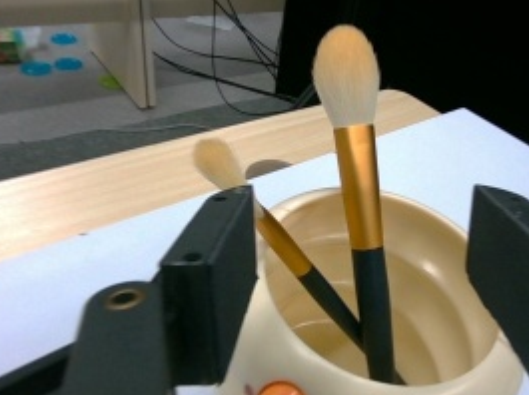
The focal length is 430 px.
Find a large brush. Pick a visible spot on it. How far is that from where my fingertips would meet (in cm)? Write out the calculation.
Where the fingertips would meet: at (368, 212), depth ≈ 11.2 cm
Large brush: at (360, 196), depth ≈ 15.4 cm
Ahead = object depth - fingertip depth = 15.4 - 11.2 = 4.2 cm
Right of the fingertips ≈ 0.1 cm
Down from the fingertips ≈ -0.3 cm
Total distance = sqrt(ahead^2 + right^2 + down^2) = sqrt(4.2^2 + 0.1^2 + (-0.3)^2) = 4.2 cm
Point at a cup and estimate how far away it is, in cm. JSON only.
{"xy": [446, 368], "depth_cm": 17.2}
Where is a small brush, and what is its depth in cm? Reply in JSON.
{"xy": [232, 166], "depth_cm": 10.0}
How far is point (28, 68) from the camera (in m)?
1.663
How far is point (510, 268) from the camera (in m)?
0.085
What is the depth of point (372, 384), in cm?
10.8
